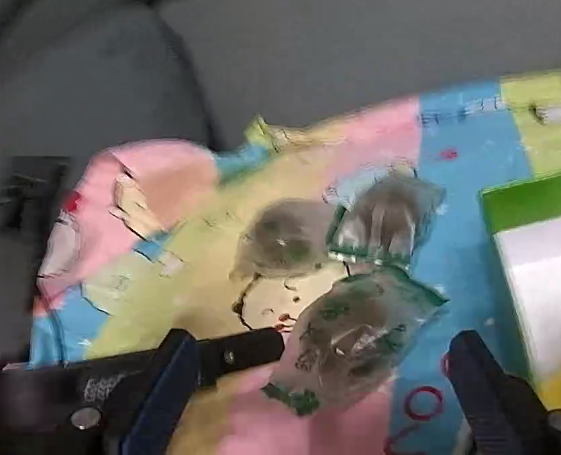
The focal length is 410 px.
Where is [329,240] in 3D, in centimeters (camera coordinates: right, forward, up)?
(3.8, 32.6, -1.0)

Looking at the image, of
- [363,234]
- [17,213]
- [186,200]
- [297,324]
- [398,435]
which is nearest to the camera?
[17,213]

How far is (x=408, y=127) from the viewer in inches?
20.54

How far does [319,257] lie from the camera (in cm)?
34.0

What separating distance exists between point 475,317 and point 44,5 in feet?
3.221

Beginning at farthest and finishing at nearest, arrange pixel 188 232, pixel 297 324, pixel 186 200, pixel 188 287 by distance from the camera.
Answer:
pixel 186 200 > pixel 188 232 > pixel 188 287 > pixel 297 324

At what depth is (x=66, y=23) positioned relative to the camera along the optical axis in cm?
70.4

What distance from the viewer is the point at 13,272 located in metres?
0.130

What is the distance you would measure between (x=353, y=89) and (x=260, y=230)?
351 millimetres

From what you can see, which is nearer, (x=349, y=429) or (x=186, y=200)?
(x=349, y=429)

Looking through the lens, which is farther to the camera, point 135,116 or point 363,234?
point 135,116

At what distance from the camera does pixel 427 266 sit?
0.985ft

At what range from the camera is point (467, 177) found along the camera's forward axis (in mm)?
367

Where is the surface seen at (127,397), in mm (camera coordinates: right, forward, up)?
(-38, 88, -40)

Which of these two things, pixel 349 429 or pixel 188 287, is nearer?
pixel 349 429

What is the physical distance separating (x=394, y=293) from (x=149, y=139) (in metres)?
0.477

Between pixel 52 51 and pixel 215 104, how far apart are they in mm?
337

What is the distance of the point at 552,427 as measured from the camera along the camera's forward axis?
0.216ft

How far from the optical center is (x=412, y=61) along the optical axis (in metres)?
0.549

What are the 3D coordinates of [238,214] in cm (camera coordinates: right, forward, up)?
(-5.3, 51.9, 1.7)

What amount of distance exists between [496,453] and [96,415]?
0.091 meters

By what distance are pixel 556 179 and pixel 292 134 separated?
1.522 ft

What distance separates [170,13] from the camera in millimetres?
664
